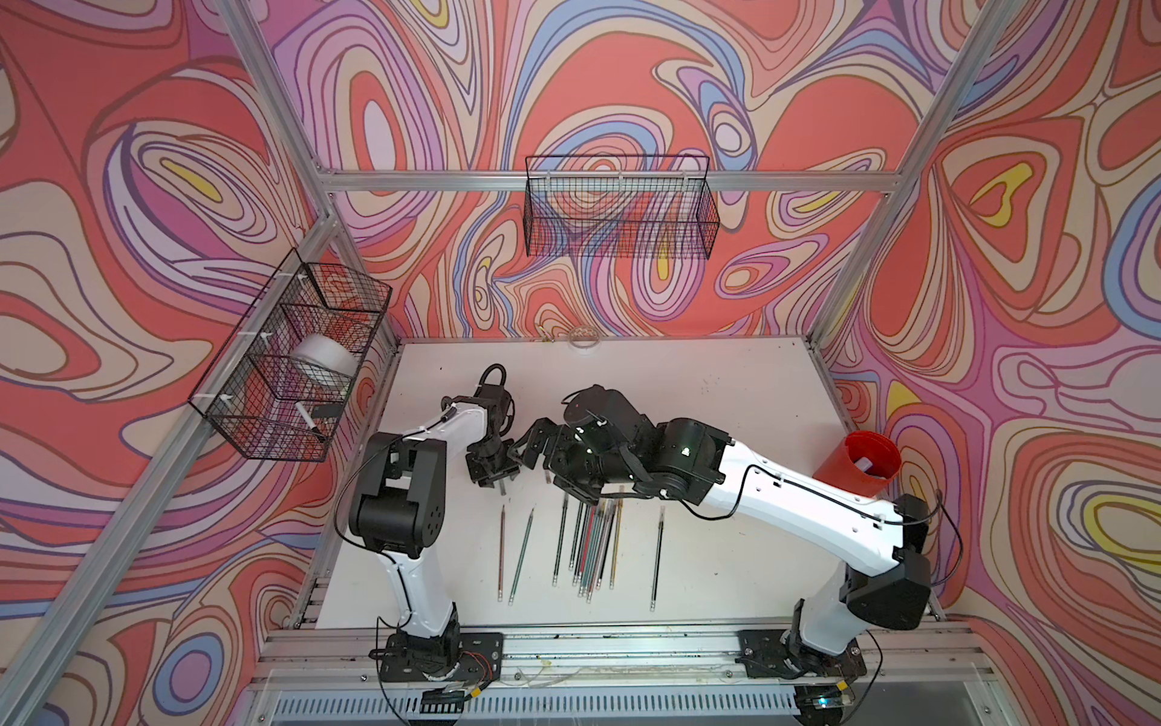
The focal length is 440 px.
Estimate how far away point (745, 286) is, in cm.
114.6
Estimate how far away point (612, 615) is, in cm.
80.8
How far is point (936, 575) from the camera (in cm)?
85.5
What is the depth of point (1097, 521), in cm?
58.1
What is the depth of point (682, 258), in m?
1.086
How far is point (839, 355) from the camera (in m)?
1.173
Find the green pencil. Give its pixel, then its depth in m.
(513, 587), 0.822 m
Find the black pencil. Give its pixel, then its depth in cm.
(655, 587), 82.2 cm
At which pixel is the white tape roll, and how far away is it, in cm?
(326, 351), 75.2 cm
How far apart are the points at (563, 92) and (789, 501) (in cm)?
78.8
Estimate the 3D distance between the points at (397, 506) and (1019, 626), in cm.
94.0
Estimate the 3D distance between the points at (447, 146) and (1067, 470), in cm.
114.6
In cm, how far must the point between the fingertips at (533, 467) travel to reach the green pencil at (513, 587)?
31.2
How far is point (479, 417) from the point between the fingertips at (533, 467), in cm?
12.2
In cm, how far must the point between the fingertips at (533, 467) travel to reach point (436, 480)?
16.4
